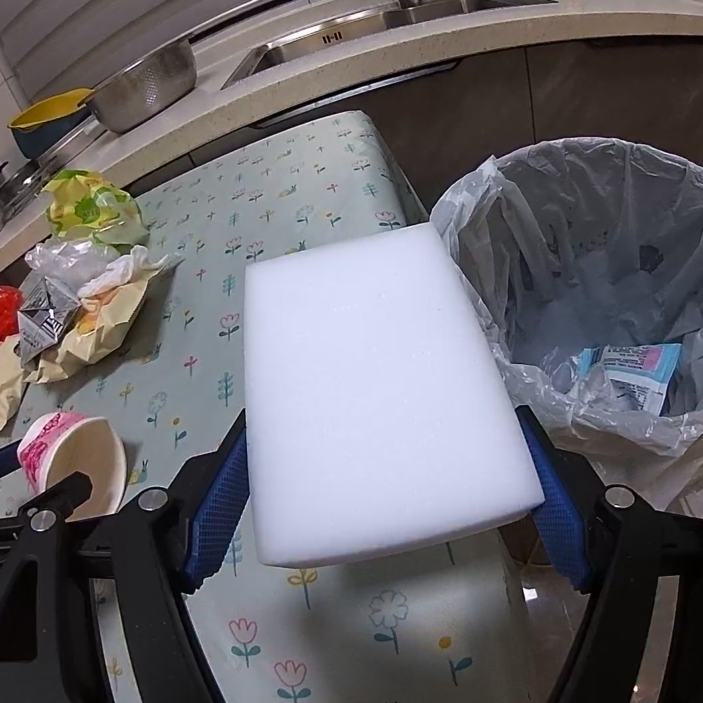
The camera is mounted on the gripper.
Trading the positions of the blue-and-pink wrapper and the white foam block at (371, 390), which of them, the white foam block at (371, 390) or the blue-and-pink wrapper, moves to the left? -> the blue-and-pink wrapper
If the white foam block at (371, 390) and the blue-and-pink wrapper swapped places, on which side of the white foam block at (371, 390) would the blue-and-pink wrapper then be in the image, left or right? -> left
Suppose a depth sensor read the white foam block at (371, 390) as exactly as far away as the blue-and-pink wrapper, and the reading for the blue-and-pink wrapper was accurate. Was the reading for the white foam block at (371, 390) too high or too low? -> too high
